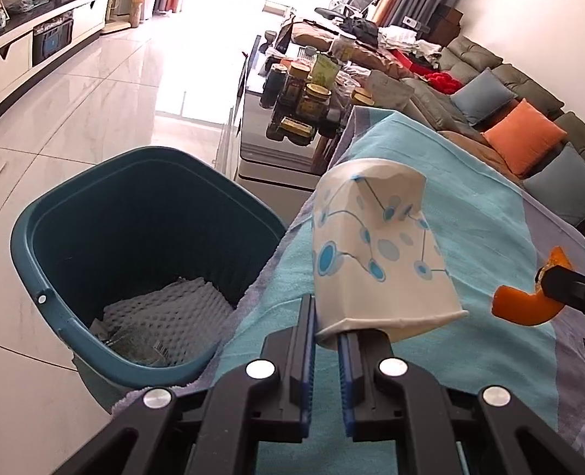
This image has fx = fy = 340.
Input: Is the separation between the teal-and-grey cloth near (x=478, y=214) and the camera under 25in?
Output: yes
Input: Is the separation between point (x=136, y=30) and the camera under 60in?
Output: no
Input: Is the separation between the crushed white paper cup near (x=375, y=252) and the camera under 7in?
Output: yes
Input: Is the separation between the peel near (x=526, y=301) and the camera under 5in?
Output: no
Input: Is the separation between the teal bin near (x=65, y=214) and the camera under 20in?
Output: yes
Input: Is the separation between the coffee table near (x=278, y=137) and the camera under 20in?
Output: no
